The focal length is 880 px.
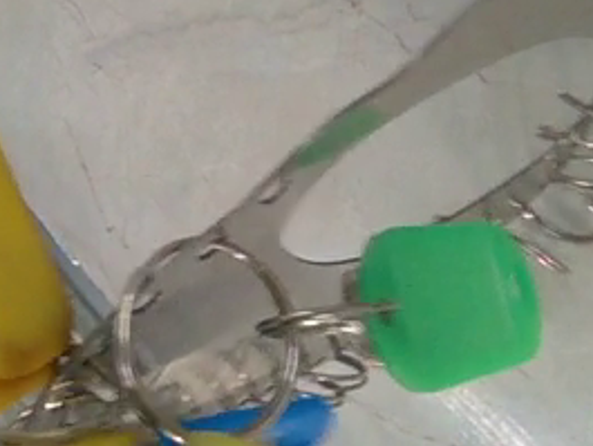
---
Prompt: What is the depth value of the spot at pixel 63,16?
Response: 0.364 m

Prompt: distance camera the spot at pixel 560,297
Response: 0.255 m

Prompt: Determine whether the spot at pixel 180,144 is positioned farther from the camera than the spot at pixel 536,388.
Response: yes

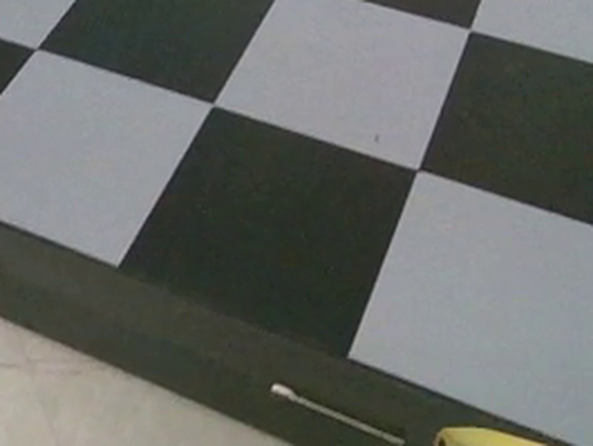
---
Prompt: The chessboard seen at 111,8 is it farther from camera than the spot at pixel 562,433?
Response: yes

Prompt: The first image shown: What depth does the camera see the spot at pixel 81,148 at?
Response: 0.356 m

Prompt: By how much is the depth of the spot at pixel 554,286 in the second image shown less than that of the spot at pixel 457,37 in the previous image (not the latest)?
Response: 0.118 m

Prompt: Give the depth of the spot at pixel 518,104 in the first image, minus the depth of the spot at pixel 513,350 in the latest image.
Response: 0.116 m

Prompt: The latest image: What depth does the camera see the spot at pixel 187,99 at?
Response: 0.169 m

